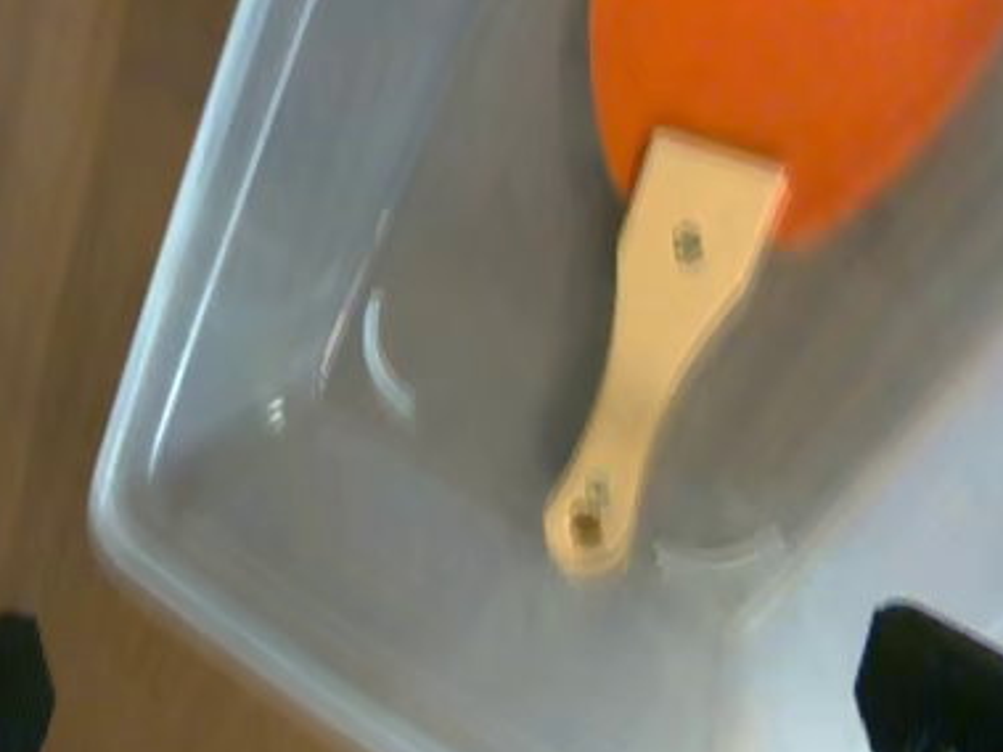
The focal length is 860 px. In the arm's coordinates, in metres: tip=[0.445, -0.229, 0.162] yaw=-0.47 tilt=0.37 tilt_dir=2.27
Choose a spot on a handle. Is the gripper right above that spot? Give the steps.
Handle: at (713, 189)
Where the gripper would land: (648, 312)
Gap right in the image ≈ 0.013 m
Gap up in the image ≈ 0.034 m
Image right, in the arm's axes = (cos(yaw), sin(yaw)) = (cos(-0.47), sin(-0.47)) = (0.892, -0.453)
Image up, in the arm's axes = (-sin(yaw), cos(yaw)) = (0.453, 0.892)
Move = gap right * image right + gap up * image up = 0.013 * (0.892, -0.453) + 0.034 * (0.453, 0.892) = (0.027, 0.024) m
New position = tip + move = (0.445, -0.229) + (0.027, 0.024) = (0.472, -0.205) m
Length of the move = sqrt(0.027^2 + 0.024^2) = 0.036 m
Lined up (within 0.02 m)? 0.036 >= 0.02, so no
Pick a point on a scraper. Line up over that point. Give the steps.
Scraper: at (795, 43)
Where the gripper would land: (648, 312)
Gap right in the image ≈ 0.029 m
Gap up in the image ≈ 0.069 m
Image right, in the arm's axes = (cos(yaw), sin(yaw)) = (cos(-0.47), sin(-0.47)) = (0.892, -0.453)
Image up, in the arm's axes = (-sin(yaw), cos(yaw)) = (0.453, 0.892)
Move = gap right * image right + gap up * image up = 0.029 * (0.892, -0.453) + 0.069 * (0.453, 0.892) = (0.057, 0.048) m
New position = tip + move = (0.445, -0.229) + (0.057, 0.048) = (0.502, -0.181) m
Length of the move = sqrt(0.057^2 + 0.048^2) = 0.075 m
Lined up before the move (within 0.02 m)? 0.075 >= 0.02, so no
